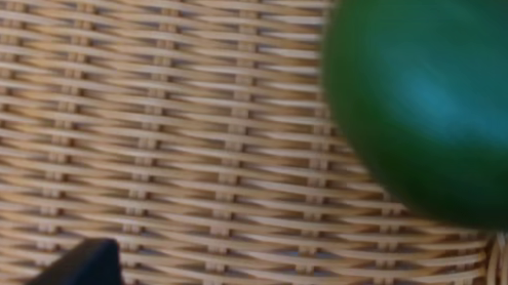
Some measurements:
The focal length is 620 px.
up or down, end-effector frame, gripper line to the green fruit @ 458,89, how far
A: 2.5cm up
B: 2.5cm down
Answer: A
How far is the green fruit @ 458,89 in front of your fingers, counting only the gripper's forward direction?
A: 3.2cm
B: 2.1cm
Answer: A
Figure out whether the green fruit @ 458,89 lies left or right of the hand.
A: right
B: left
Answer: A
